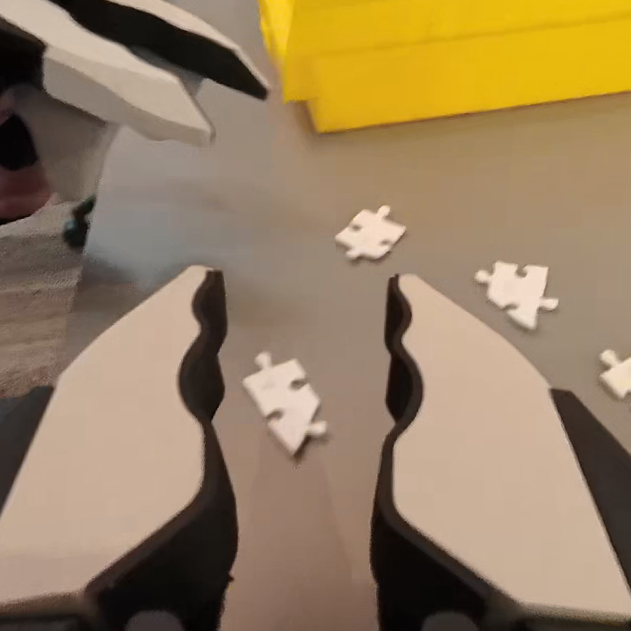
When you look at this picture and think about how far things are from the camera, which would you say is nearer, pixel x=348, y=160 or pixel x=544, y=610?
pixel x=544, y=610
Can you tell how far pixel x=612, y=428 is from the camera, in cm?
20.7
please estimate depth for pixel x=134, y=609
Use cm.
6.4
